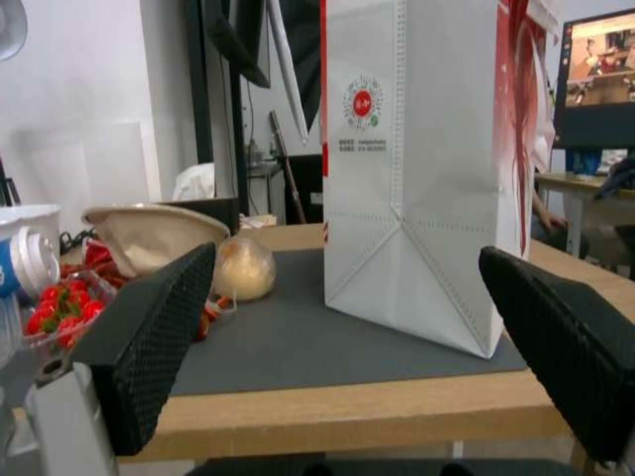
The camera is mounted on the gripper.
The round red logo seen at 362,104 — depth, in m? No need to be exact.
0.34 m
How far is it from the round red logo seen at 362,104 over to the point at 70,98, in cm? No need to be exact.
83 cm
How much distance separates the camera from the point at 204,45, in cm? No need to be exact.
99 cm
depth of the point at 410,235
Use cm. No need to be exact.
32 cm
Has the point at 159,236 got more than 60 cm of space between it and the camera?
No
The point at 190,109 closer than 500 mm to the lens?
No
